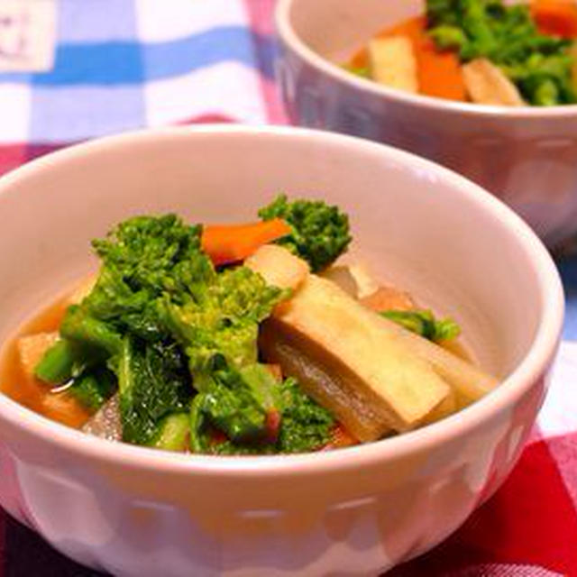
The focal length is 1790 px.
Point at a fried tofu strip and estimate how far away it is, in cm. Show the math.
Pixel: (350, 361)
Edges: (279, 308), (424, 416)
Size in the image = √((424 - 279)² + (416 - 308)²) = 181 px
Real size ≈ 3.8 cm
Depth = focal length × real size / size in the image = 1790 × 3.8 / 181 = 37.6 cm
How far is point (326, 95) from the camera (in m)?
0.499
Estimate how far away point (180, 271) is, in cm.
38.5
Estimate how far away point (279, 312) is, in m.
0.385
